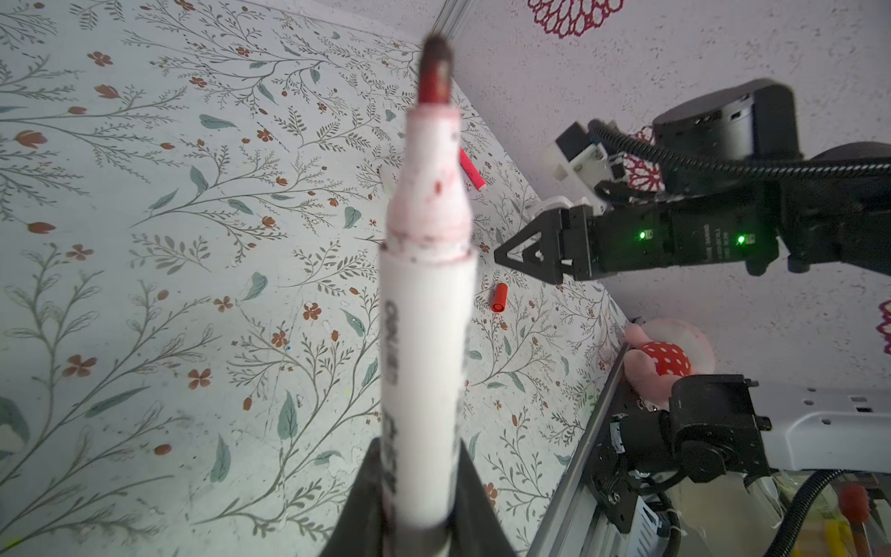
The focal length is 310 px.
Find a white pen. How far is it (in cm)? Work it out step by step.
Location: (428, 258)
Endpoints: (381, 296), (473, 296)
Size in the image = 473 − 381 = 92 px
Real size ≈ 1.4 cm
Distance from the camera = focal length × real size ÷ size in the image = 310 × 1.4 ÷ 92 = 4.7 cm
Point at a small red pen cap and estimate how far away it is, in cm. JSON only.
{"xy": [499, 302], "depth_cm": 41.3}
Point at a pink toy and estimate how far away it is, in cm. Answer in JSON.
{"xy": [669, 352], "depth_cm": 49.0}
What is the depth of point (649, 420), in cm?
38.3
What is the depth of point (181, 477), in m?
0.191
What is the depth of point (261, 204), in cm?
30.6
